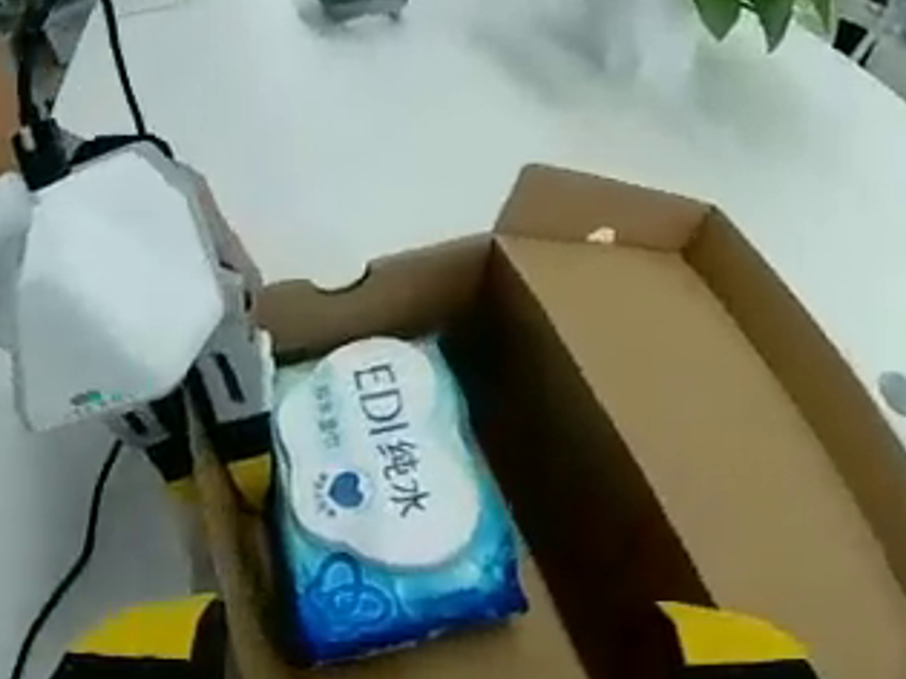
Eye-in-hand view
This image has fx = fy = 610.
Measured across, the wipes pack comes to 8.9 cm.
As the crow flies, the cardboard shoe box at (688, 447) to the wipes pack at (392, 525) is 12.1 cm.
